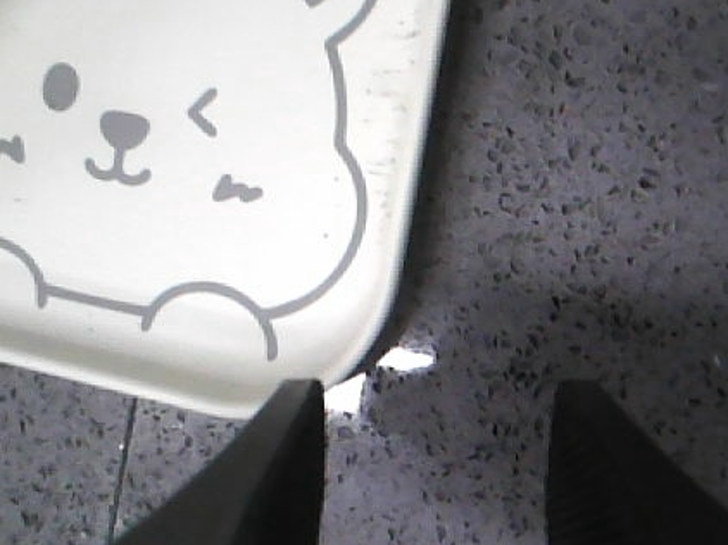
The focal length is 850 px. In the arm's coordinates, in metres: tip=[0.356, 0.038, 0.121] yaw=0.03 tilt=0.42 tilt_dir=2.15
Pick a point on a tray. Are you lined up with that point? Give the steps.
Tray: at (163, 50)
Going straight down, the gripper lands at: (502, 372)
Gap right in the image ≈ -0.078 m
Gap up in the image ≈ 0.068 m
Image right, in the arm's axes = (cos(yaw), sin(yaw)) = (cos(0.03), sin(0.03)) = (1.000, 0.030)
Image up, in the arm's axes = (-sin(yaw), cos(yaw)) = (-0.030, 1.000)
Move = gap right × image right + gap up × image up = -0.078 × (1.000, 0.030) + 0.068 × (-0.030, 1.000) = (-0.080, 0.066) m
Goal = tip + move = (0.356, 0.038) + (-0.080, 0.066) = (0.276, 0.104) m
Distance to move = √((-0.080)² + 0.066²) = 0.104 m
Lined up (within 0.02 m)? 0.104 ≥ 0.02, so no
